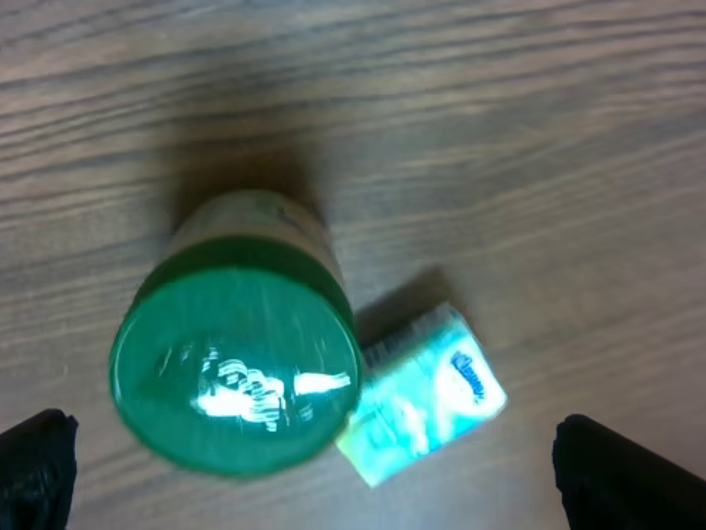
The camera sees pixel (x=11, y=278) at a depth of 18.6 cm.
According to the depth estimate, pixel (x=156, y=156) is 17.8 cm from the camera.
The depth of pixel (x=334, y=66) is 17.6 cm.
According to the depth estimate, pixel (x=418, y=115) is 18.7 cm from the camera.
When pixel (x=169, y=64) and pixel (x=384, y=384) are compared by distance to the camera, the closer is pixel (x=169, y=64).
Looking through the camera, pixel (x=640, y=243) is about 22.2 cm away.
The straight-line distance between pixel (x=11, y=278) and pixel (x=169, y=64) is 10.9 cm.
